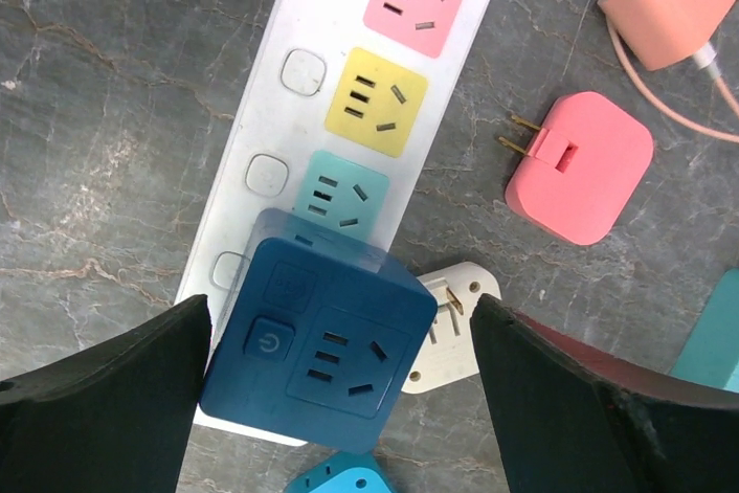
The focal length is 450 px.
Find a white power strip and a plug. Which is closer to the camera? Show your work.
White power strip: at (350, 86), depth ≈ 17.6 cm
Plug: at (581, 170), depth ≈ 21.6 cm
Compare the depths: 17.6 < 21.6
Closer: white power strip
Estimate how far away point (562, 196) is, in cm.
21.7
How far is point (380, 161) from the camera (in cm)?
18.5
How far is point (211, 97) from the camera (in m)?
0.198
